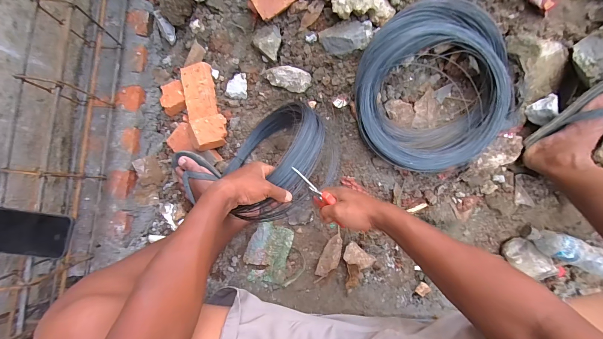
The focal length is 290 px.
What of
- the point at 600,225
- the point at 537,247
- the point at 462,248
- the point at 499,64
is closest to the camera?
the point at 462,248

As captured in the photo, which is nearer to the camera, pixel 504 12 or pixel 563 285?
pixel 504 12

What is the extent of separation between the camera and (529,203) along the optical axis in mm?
704

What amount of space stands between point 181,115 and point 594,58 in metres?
0.955

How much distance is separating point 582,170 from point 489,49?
0.944ft

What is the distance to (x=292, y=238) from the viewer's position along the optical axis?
77.5 centimetres

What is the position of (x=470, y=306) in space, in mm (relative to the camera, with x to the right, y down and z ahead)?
(203, 165, 353)

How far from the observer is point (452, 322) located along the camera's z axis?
0.455 metres

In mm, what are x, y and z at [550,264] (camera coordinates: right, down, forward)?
(594, 227, 703)

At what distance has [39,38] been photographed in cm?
66.8

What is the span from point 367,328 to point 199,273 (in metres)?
0.266

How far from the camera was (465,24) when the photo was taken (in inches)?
22.86

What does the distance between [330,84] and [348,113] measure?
0.080m

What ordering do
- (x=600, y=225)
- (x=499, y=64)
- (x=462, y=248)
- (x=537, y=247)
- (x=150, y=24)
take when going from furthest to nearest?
1. (x=150, y=24)
2. (x=537, y=247)
3. (x=499, y=64)
4. (x=600, y=225)
5. (x=462, y=248)

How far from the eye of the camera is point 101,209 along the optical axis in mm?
729

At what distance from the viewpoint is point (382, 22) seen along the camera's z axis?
64.2 cm

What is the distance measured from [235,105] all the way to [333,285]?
53.7cm

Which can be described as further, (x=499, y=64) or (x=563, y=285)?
(x=563, y=285)

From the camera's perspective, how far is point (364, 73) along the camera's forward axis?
623mm

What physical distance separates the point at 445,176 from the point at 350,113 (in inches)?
10.67

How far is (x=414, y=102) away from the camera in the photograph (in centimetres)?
69.0

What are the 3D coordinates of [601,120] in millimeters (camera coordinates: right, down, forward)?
(582, -94, 571)

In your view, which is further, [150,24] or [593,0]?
[150,24]
